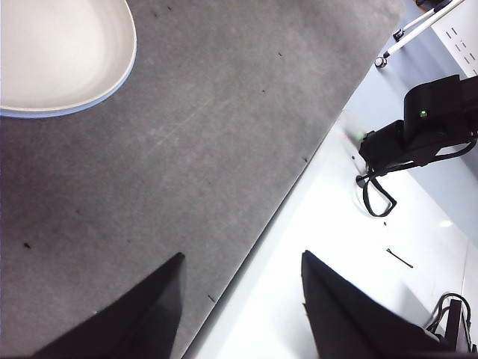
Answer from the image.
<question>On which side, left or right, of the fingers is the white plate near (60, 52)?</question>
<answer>For the white plate near (60, 52), it's left.</answer>
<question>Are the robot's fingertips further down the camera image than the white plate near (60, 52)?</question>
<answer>Yes.</answer>
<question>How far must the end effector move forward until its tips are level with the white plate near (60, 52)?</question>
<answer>0.208m ahead.</answer>
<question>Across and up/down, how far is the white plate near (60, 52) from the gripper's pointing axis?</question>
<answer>It's 0.160m left and 0.071m up in the gripper's frame.</answer>
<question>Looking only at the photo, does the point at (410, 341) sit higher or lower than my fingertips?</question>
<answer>The point at (410, 341) is lower in the photo.</answer>
